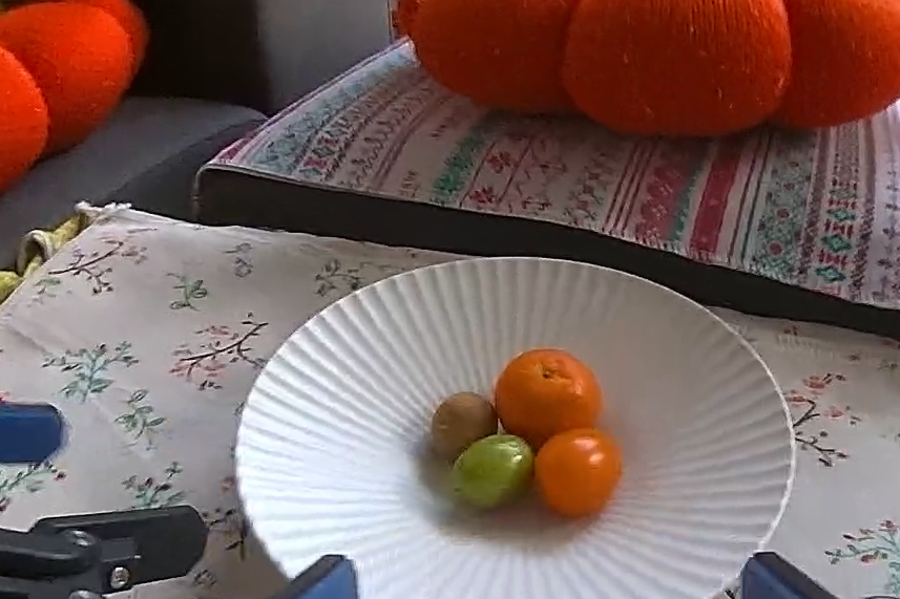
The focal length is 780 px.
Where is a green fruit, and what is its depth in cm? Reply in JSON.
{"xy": [490, 470], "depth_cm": 29.2}
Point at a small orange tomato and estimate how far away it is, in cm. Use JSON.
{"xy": [578, 472], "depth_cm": 29.0}
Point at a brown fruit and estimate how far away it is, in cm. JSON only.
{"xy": [464, 425], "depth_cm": 31.3}
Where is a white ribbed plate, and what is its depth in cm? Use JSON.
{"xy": [347, 397], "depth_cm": 32.0}
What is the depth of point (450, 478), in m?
0.316
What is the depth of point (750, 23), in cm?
35.6
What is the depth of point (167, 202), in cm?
52.2
